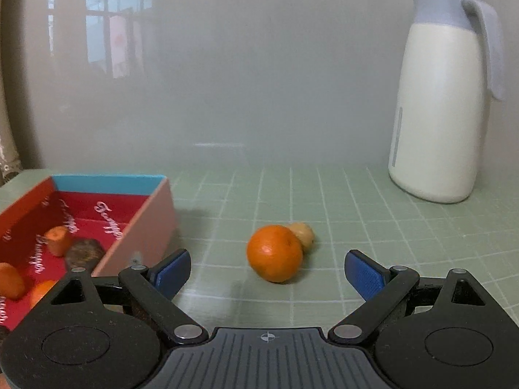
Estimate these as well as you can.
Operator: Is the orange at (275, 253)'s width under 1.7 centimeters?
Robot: Nope
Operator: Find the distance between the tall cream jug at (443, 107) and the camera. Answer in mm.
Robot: About 239 millimeters
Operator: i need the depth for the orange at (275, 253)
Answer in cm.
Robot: About 18.0 centimeters
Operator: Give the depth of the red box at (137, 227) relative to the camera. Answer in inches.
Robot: About 6.8 inches
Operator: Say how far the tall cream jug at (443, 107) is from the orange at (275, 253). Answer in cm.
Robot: About 23.2 centimeters
